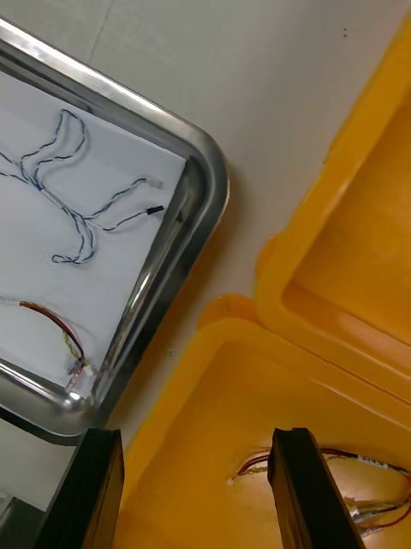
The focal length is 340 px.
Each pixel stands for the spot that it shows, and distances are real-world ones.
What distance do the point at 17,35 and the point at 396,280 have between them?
0.290 metres

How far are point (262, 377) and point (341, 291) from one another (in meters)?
0.090

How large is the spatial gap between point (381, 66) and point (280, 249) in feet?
0.312

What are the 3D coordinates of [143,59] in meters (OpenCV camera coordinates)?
(-0.036, -0.141, 0.220)

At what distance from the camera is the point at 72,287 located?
262 millimetres

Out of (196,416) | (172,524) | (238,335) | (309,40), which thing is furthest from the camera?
(172,524)

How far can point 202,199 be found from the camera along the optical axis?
0.215 meters

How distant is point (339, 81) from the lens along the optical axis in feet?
0.700

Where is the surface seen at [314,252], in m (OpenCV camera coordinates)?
(0.083, -0.015, 0.239)

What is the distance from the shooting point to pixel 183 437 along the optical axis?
286 millimetres

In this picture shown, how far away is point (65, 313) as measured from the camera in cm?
26.8

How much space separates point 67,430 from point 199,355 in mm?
148

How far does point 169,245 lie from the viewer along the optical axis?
24.2cm

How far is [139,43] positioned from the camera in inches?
8.58

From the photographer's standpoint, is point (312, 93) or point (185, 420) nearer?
point (312, 93)

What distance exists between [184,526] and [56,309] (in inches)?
9.15

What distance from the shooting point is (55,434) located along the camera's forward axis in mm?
263

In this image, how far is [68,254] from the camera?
0.255 m

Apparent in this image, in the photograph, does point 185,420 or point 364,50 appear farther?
point 185,420

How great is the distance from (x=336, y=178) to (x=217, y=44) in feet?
0.411

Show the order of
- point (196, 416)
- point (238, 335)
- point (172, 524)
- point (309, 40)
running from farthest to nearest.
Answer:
1. point (172, 524)
2. point (196, 416)
3. point (309, 40)
4. point (238, 335)

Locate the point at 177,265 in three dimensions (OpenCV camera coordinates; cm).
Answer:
(-1.3, -0.6, 21.9)

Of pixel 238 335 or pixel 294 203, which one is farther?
pixel 294 203
